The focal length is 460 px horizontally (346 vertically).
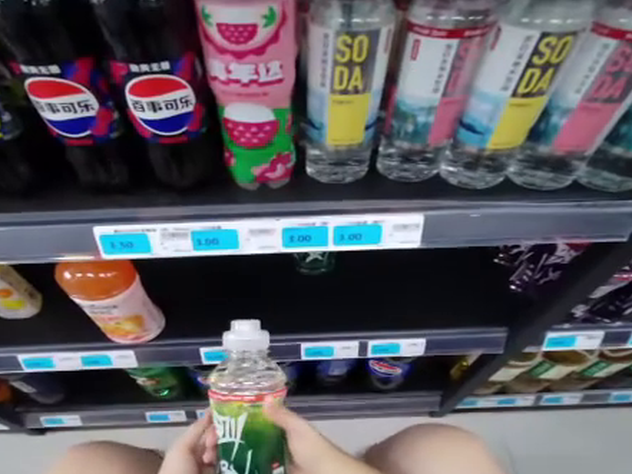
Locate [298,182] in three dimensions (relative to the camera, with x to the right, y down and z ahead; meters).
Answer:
(-0.018, -0.065, 0.446)

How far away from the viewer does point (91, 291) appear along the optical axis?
0.480 m

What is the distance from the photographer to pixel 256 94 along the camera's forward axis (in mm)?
337

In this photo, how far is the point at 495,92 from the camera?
0.360 metres

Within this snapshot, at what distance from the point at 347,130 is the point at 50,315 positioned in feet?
2.014

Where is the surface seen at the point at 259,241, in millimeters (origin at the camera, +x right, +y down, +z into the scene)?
(-49, 6, 394)

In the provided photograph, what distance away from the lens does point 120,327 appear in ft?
1.771

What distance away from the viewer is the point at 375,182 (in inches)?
17.43

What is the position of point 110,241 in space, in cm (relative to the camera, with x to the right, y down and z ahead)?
(-17.4, 0.5, 37.9)

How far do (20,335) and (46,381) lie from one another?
0.152 m

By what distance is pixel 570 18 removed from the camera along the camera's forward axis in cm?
32.8

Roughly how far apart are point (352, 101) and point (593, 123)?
0.176 metres

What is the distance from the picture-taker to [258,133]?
36.5 cm

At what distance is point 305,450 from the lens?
35.2cm

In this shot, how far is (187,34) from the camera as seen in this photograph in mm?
318
